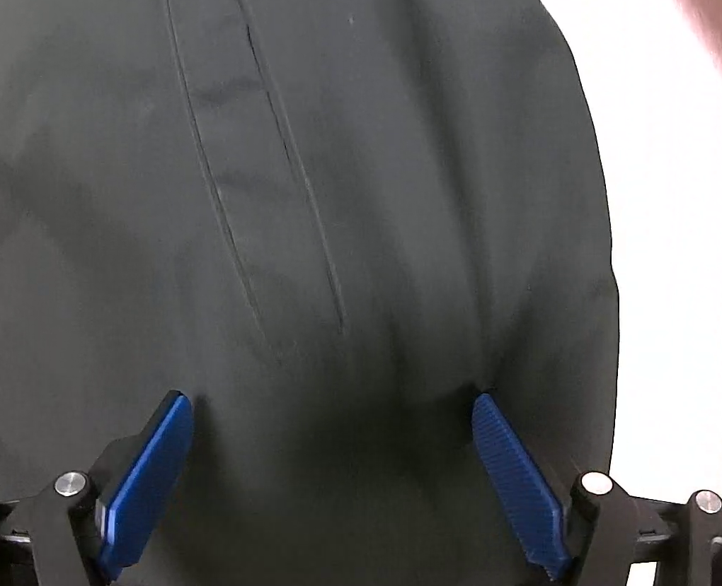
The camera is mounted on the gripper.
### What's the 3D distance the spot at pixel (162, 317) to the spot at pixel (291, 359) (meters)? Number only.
0.046

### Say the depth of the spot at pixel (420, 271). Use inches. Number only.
5.1

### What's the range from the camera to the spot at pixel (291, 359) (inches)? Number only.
5.2

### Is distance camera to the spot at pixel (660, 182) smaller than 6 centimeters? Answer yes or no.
No

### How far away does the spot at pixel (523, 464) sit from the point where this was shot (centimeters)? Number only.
8.7

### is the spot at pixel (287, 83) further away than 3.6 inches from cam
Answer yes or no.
Yes

